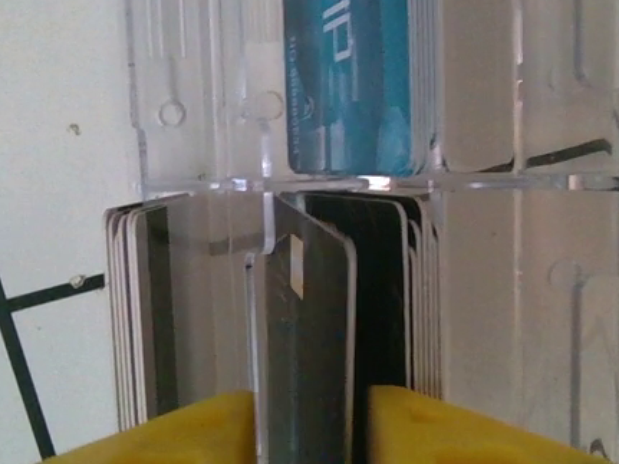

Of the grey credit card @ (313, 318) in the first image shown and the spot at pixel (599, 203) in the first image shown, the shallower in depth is the grey credit card @ (313, 318) in the first image shown.
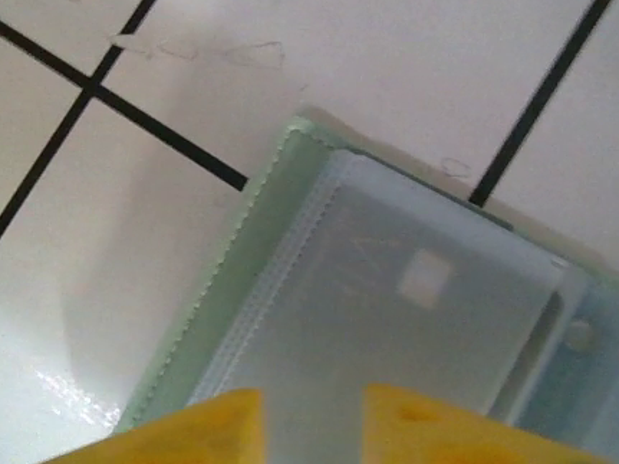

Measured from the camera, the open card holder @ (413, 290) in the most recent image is 122mm away.
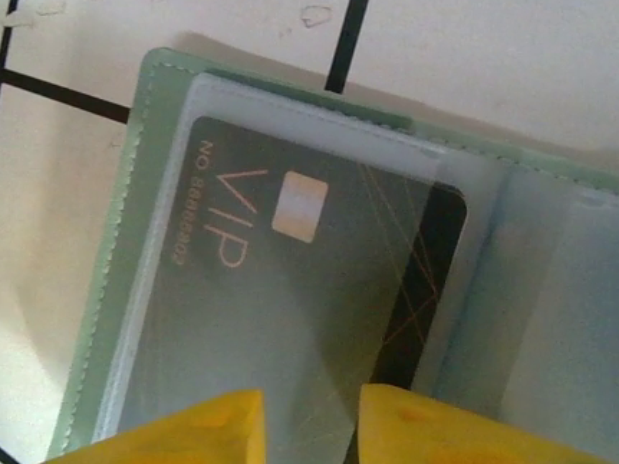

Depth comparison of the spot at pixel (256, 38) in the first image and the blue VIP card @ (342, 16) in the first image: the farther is the spot at pixel (256, 38) in the first image.
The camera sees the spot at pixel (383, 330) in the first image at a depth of 90mm.
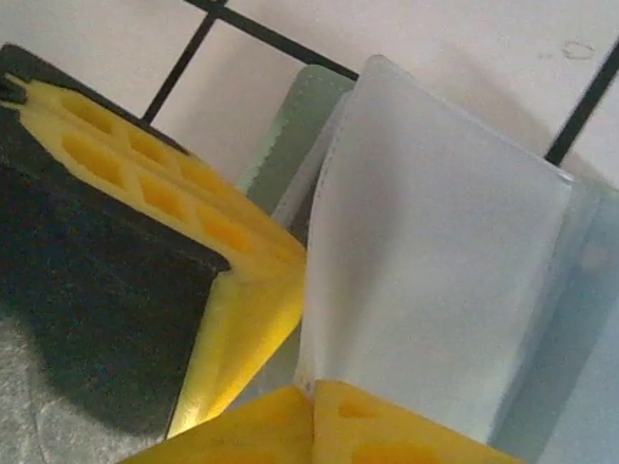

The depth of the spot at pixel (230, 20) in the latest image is 158mm.
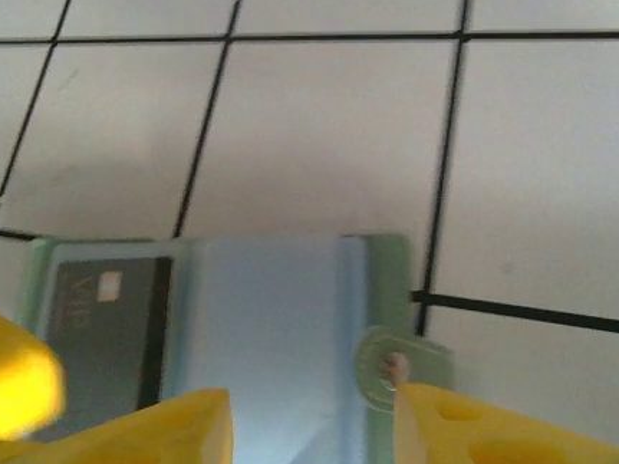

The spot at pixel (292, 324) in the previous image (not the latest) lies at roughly 115mm from the camera.
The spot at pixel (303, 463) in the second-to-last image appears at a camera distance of 67mm.
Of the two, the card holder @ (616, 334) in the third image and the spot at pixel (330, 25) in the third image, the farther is the spot at pixel (330, 25) in the third image.
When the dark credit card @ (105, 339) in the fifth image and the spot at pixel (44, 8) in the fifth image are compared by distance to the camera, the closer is the dark credit card @ (105, 339) in the fifth image.
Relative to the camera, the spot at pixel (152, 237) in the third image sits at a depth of 114mm.
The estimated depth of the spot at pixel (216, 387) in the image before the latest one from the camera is 90mm.
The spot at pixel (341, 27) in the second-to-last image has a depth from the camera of 148mm.
